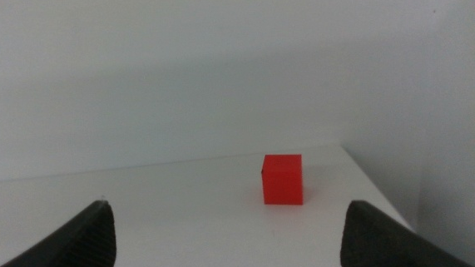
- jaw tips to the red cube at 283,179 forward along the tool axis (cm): 33.0
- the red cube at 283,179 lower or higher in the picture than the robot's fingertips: higher
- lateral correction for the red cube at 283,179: right
